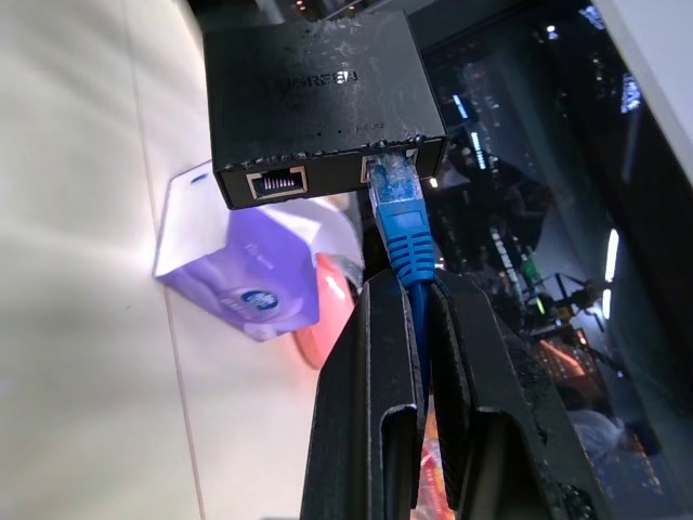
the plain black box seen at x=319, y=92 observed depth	116 mm
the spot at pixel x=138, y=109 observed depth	378 mm
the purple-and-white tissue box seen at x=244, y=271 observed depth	305 mm
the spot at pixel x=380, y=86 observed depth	117 mm
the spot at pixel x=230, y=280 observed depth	307 mm
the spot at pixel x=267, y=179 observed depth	112 mm
